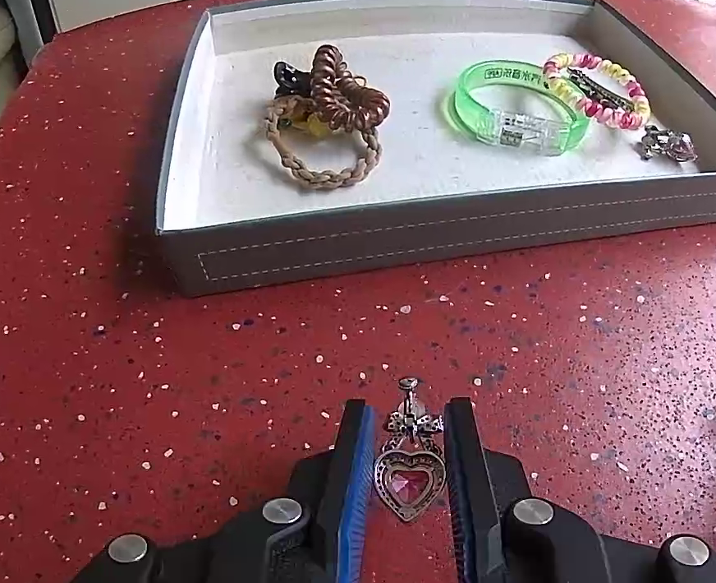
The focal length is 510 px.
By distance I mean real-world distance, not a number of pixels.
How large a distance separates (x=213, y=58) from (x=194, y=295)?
19.0cm

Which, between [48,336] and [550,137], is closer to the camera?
[48,336]

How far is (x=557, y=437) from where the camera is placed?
0.509 feet

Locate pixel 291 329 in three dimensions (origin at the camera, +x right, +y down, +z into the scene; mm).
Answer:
(-24, 14, 185)

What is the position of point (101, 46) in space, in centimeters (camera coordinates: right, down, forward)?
(-22.4, -20.4, 35.6)

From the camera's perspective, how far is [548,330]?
0.180 m

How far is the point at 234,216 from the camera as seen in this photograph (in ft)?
0.710

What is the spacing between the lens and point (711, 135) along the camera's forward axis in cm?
23.3

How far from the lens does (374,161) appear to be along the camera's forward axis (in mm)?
227

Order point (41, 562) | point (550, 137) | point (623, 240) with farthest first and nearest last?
point (550, 137) > point (623, 240) > point (41, 562)

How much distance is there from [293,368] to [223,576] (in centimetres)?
11.1

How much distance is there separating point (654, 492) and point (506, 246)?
11.2 cm

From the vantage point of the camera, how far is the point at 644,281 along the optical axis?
0.193m

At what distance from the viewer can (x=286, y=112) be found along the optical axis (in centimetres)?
23.9

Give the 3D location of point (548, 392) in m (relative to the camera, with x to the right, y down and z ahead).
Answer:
(0.066, 0.036, 0.165)

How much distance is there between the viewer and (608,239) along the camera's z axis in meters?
0.207

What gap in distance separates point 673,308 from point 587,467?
0.085 metres

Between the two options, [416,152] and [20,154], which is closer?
[416,152]

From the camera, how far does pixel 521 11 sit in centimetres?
31.7

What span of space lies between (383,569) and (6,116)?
1.248 ft

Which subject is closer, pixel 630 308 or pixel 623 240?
pixel 630 308

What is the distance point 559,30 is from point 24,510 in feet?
1.425

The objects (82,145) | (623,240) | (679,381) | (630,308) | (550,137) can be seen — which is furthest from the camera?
(82,145)
